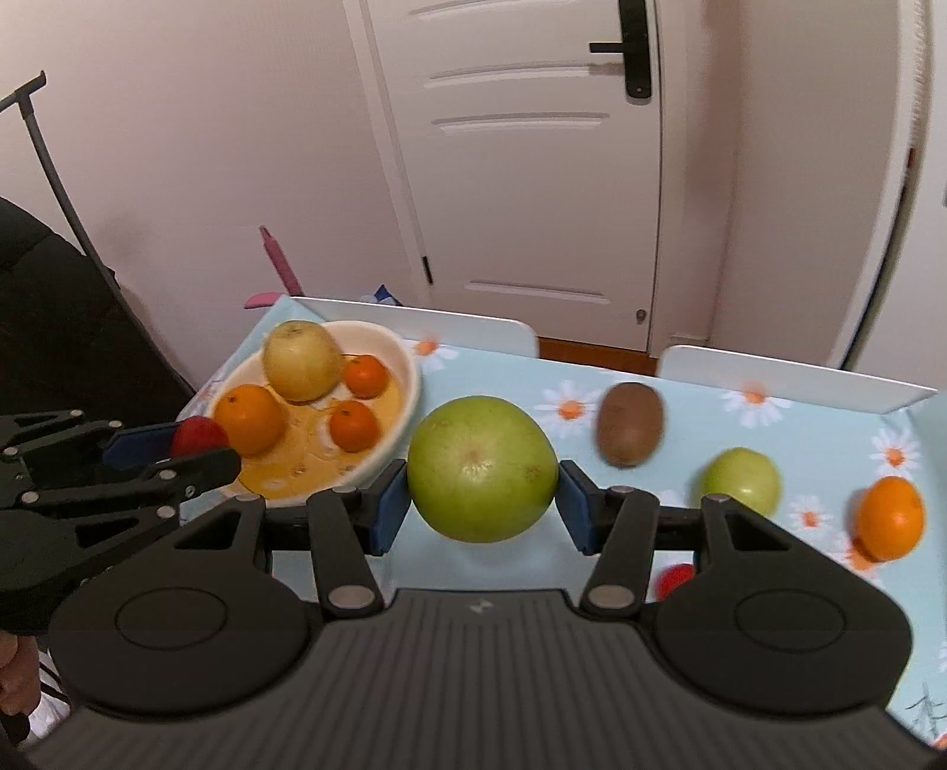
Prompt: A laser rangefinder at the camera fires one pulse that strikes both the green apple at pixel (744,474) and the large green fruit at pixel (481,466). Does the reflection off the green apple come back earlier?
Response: No

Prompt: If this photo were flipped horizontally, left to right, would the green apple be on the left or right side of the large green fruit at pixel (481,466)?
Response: Left

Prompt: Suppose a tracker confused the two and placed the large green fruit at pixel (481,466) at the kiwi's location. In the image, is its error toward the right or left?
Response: Right

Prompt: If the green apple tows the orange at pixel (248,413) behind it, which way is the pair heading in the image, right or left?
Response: Right

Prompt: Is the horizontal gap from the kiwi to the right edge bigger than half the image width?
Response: No

